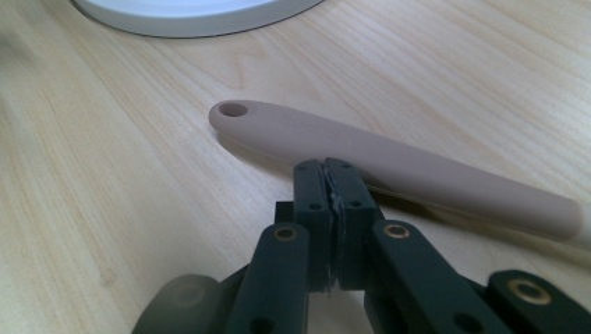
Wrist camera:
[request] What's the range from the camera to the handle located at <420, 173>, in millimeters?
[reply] 89
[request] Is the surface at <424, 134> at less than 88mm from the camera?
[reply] no
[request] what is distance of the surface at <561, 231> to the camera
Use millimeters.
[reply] 81
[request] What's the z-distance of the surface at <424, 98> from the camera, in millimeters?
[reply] 131
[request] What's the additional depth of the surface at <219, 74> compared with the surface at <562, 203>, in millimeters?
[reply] 63
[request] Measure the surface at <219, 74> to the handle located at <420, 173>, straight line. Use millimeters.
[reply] 103
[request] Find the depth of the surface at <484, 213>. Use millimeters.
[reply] 85
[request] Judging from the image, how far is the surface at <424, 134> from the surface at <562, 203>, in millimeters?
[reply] 51
